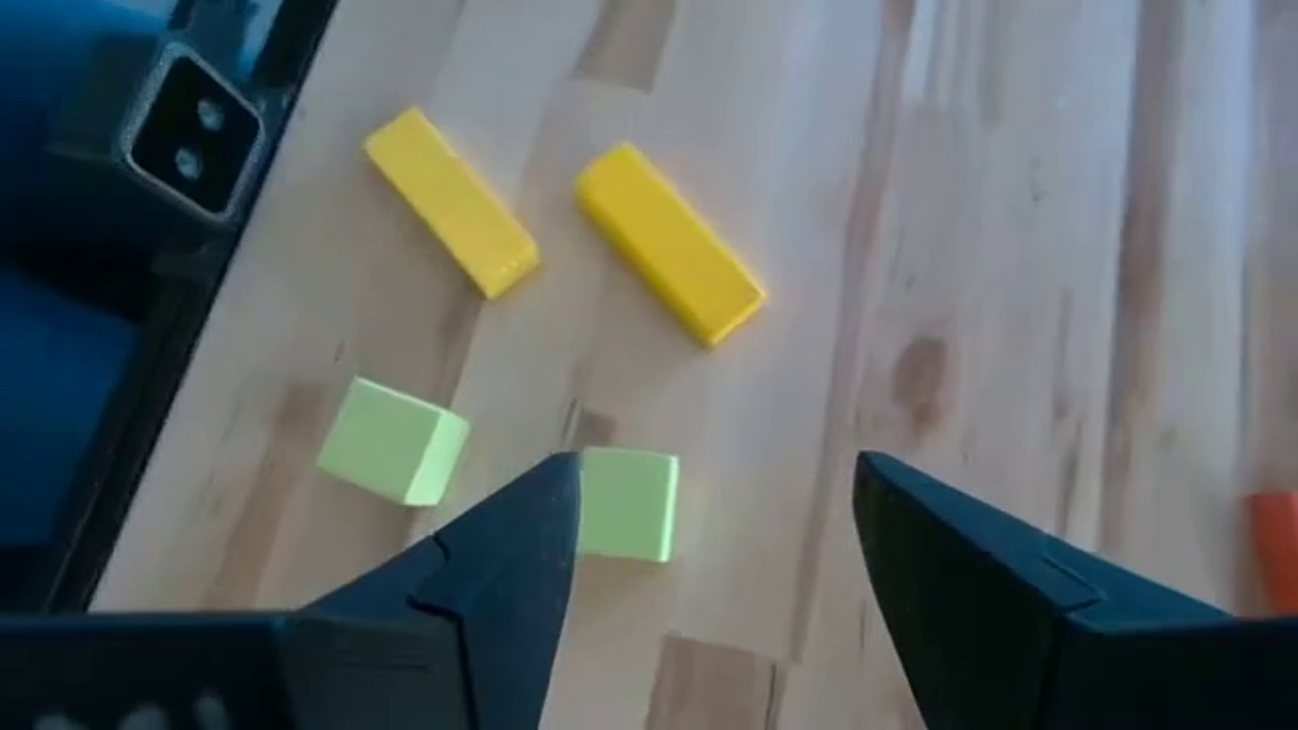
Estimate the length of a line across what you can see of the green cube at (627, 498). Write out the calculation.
Physical span ≈ 3.1 cm
Edges: (624, 559), (630, 449)
Span in the image = √((630 - 624)² + (559 - 449)²) = 110 px
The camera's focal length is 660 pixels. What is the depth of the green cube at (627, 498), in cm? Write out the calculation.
Distance = focal length · physical span / span in the image = 660 · 3.1 / 110 = 18.6 cm
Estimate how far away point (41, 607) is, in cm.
20.8
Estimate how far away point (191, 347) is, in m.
0.228
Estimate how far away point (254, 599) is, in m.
0.209
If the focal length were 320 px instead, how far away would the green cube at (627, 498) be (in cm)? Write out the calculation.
Distance = focal length · physical span / span in the image = 320 · 3.1 / 110 = 9.0 cm
